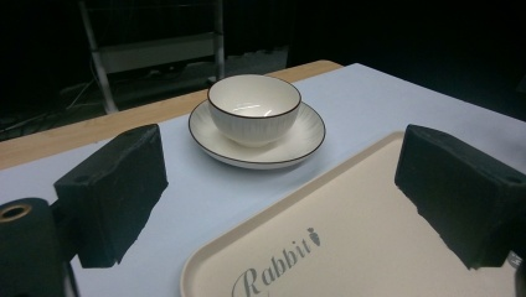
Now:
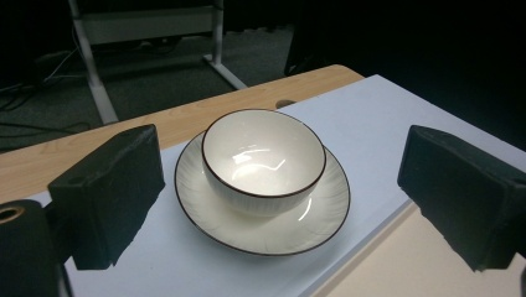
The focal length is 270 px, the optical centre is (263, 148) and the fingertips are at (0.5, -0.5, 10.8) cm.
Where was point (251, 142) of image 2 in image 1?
[246, 100]
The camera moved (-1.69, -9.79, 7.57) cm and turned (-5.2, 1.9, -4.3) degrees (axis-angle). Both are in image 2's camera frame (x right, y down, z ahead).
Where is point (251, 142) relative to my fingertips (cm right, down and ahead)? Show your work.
Match in image 1: (246, 100)
Lens distortion: small
With the camera's turn undone = (246, 100) rotated by (5.2, -1.9, 4.3) degrees = (241, 73)
Shift in y = 73 − 142 = -69 px
Pixels from centre = 73 − 148 = -75 px
Depth = (focal length × move down − pixels from centre × move ahead) / shift = (270 × (-9.79) − (-75) × 7.57) / (-69) = (-2643.3 − (-567.75)) / (-69) = -2075.55 / (-69) = 30.1 cm
Right of the camera = (x − centre x) × depth / focal length = (251 − 263) × 30.1 / 270 = -1.3 cm
Down from the camera = (y − centre y) × depth / focal length = (142 − 148) × 30.1 / 270 = -0.7 cm
Offset = (right, down, depth) − fingertips = (-1.3, -0.7, 30.1) − (0.5, -0.5, 10.8) = (-1.8, -0.2, 19.3) cm
Between the fingers? no
